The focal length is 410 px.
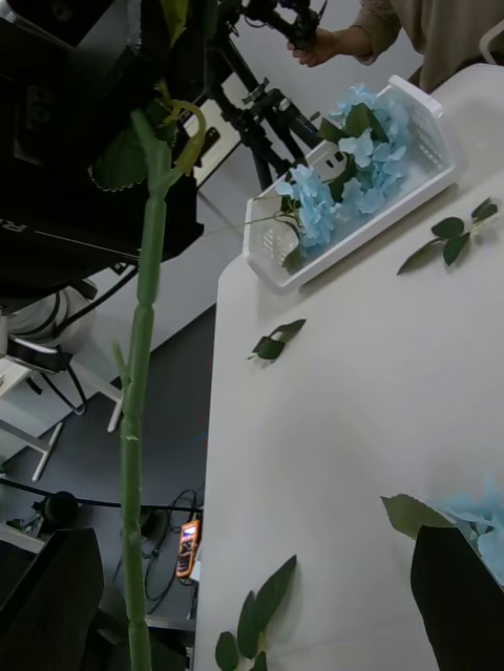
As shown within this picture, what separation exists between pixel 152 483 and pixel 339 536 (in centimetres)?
196.5

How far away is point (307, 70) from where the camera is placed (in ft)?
6.294

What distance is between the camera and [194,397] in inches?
96.20

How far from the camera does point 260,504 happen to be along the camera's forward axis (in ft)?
1.676

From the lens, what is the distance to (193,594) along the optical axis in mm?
1507

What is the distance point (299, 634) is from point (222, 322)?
2.069 feet

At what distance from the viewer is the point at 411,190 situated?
2.254 ft

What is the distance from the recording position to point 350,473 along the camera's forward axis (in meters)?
0.448

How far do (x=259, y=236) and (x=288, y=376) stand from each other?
0.309 m

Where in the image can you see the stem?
(132, 417)

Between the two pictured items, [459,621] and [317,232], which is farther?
[317,232]

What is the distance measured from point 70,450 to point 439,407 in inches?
135.44

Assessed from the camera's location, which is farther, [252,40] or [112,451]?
[112,451]

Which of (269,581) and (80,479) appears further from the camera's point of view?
(80,479)

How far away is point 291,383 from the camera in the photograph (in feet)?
2.023

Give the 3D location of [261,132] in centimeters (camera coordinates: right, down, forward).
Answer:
(3.9, -51.8, 103.9)

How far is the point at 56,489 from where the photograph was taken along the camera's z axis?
9.999ft

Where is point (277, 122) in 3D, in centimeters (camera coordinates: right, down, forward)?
(8.3, -57.7, 109.8)
